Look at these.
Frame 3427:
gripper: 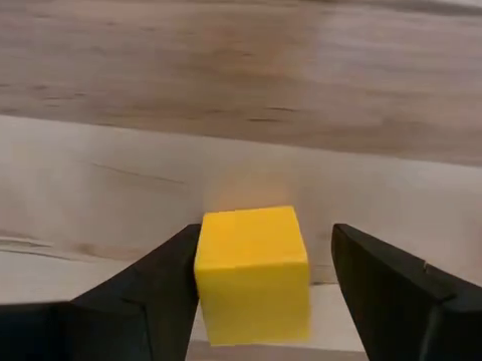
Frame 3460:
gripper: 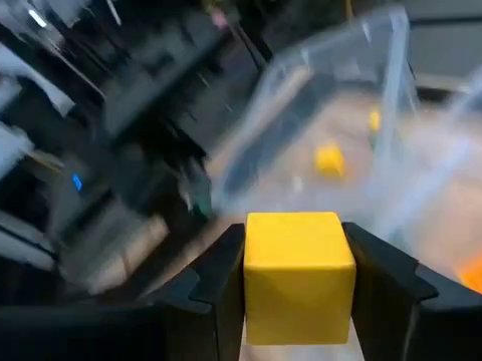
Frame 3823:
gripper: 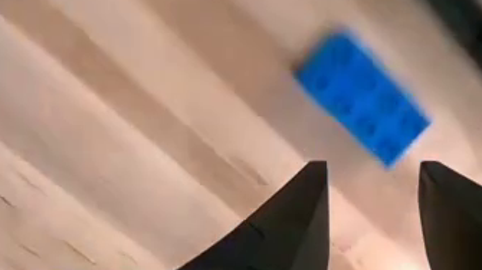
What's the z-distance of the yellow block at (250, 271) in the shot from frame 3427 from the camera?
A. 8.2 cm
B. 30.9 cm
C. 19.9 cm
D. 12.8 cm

A

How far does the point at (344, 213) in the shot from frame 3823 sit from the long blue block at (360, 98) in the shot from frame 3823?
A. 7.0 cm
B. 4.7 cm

A

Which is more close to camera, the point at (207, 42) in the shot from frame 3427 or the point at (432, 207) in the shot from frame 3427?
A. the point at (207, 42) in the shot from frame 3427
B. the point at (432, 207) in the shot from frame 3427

A

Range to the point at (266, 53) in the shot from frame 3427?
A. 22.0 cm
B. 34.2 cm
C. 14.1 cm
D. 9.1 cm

D

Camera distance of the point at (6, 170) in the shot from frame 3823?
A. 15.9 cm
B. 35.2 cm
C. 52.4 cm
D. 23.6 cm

D

